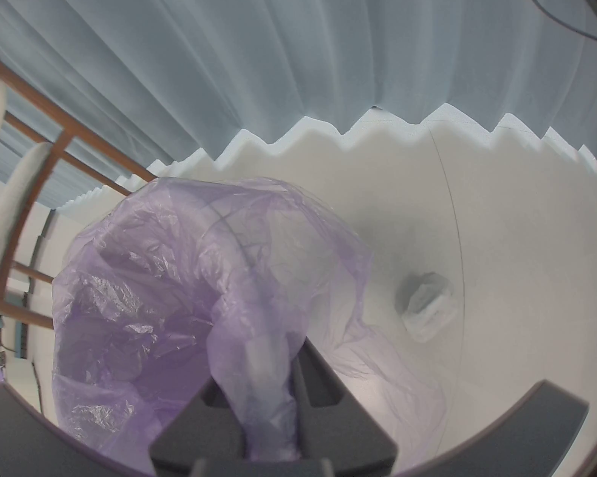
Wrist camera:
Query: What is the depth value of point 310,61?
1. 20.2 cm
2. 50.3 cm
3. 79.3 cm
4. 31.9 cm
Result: 4
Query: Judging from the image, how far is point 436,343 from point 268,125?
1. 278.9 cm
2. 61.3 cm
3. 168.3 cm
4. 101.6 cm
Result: 2
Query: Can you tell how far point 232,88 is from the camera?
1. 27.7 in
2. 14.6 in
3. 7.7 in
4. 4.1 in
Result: 2
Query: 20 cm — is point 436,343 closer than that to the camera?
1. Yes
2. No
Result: 2
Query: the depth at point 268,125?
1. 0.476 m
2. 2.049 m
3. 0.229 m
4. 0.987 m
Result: 1
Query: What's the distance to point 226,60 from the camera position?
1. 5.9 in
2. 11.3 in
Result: 2
